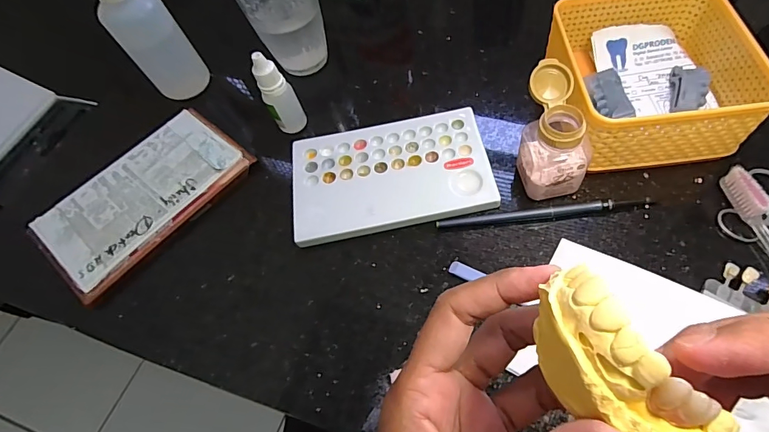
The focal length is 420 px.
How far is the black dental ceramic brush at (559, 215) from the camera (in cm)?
30.6
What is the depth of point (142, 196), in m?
0.320
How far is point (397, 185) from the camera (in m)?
0.324
